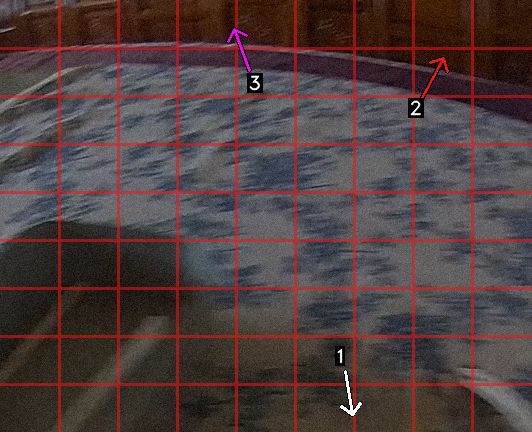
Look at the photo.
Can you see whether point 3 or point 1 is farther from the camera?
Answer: point 3
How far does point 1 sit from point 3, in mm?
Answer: 1249 mm
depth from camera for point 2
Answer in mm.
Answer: 1164 mm
